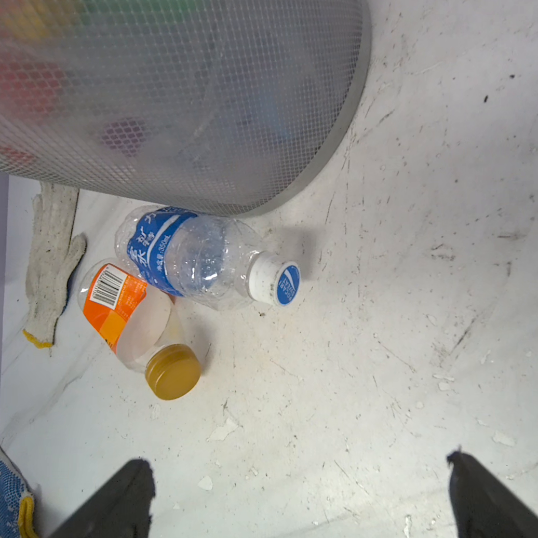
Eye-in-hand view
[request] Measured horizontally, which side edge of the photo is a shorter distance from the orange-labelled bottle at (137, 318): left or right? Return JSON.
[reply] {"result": "left"}
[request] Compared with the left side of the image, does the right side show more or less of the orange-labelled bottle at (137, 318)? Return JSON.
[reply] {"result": "less"}
